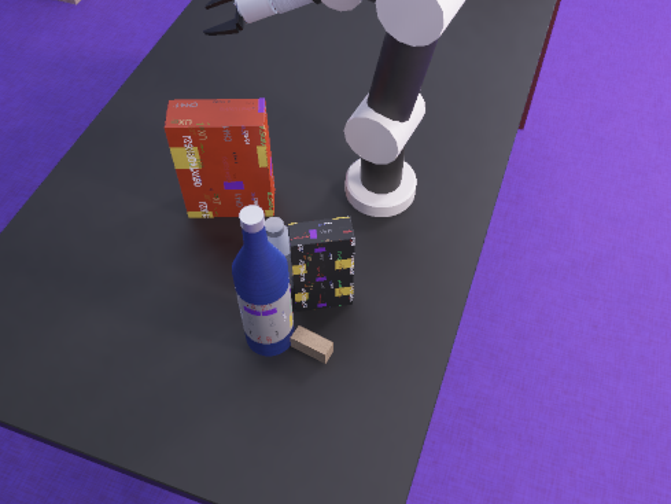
Question: I'm wondering how far the bottle near (262,287) is from the box near (312,344).
Answer: 0.172 metres

Question: What's the depth of the box near (312,344) in this frame?
Answer: 1.073 metres

Question: Compared with the bottle near (262,287), is the point at (207,166) closer to the camera? Write 1 for yes and 0 for no.
Answer: 0

